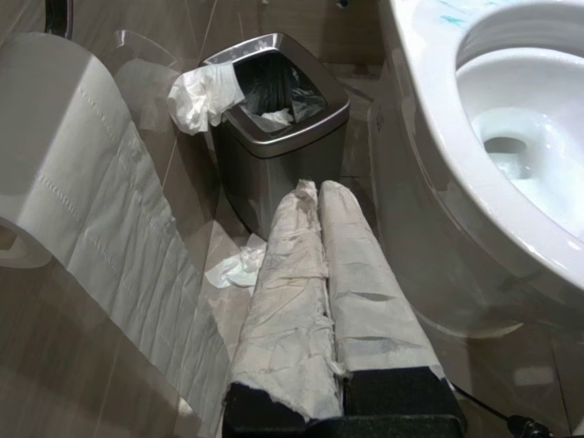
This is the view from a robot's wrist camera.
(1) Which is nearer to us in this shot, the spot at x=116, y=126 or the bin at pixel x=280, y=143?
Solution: the spot at x=116, y=126
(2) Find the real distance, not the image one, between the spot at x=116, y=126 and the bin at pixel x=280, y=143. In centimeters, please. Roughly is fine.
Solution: 39 cm
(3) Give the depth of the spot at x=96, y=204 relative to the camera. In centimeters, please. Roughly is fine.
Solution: 24 cm
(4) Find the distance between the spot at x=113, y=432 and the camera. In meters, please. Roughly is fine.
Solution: 0.49 m
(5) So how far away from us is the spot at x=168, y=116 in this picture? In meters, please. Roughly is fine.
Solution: 0.63 m
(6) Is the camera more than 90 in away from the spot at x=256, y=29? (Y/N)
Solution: N
